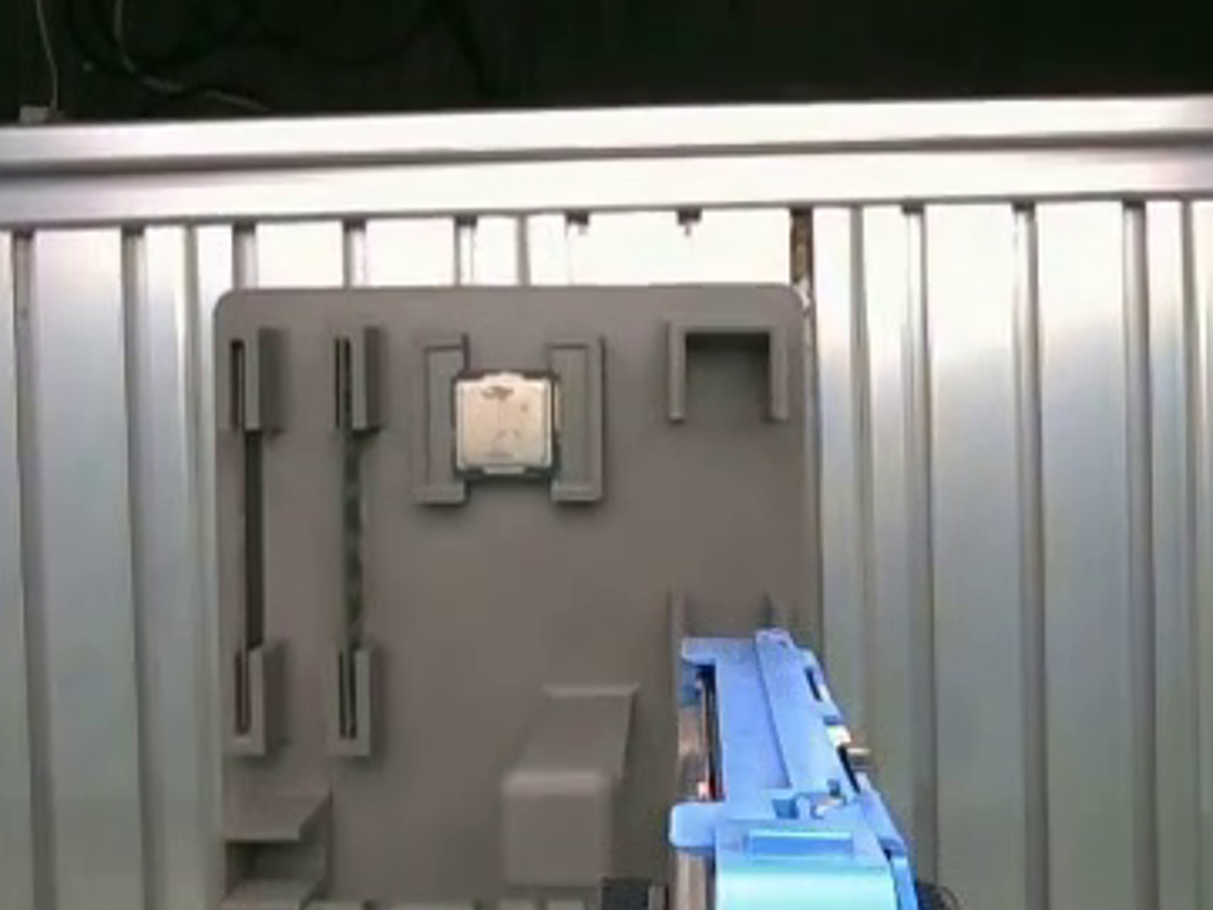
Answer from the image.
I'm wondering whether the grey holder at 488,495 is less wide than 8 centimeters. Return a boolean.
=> False
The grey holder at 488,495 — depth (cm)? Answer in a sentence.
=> The distance between the lens and the grey holder at 488,495 is 47 centimeters.
